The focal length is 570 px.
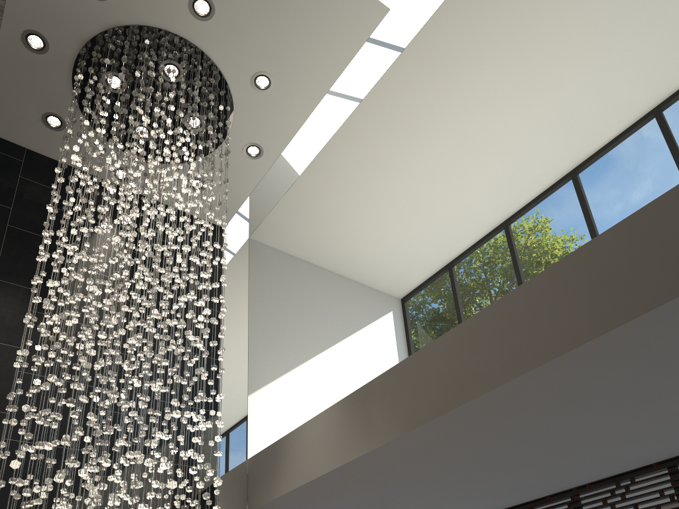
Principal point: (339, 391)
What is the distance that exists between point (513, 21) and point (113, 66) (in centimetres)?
318

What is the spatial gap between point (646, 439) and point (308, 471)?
2.43 m

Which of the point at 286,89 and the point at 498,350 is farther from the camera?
the point at 286,89

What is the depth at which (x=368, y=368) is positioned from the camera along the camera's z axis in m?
6.79

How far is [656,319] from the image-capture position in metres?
2.55

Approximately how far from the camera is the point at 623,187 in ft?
17.6

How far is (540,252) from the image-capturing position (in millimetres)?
5993

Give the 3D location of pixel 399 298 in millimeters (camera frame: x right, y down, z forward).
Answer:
(809, -1258, 7711)

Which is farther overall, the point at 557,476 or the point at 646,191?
the point at 646,191

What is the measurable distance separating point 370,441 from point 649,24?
4.02 metres

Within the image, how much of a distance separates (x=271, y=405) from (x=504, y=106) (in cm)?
351

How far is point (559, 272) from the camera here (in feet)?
9.55

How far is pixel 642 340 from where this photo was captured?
2710mm

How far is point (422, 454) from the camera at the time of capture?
3974 millimetres

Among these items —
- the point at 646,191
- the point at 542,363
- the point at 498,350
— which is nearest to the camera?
the point at 542,363

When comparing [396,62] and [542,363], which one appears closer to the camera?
[542,363]

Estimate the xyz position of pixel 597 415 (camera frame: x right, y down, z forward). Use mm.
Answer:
(1595, 145, 3531)

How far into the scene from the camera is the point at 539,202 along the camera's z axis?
6152 millimetres

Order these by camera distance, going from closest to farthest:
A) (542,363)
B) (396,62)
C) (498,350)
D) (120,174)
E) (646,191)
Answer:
(542,363)
(498,350)
(396,62)
(646,191)
(120,174)

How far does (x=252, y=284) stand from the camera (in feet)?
20.4

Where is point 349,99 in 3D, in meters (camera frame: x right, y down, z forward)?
(0.08, -2.54, 4.97)

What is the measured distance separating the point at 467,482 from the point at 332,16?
12.4 feet

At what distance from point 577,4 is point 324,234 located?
3138mm
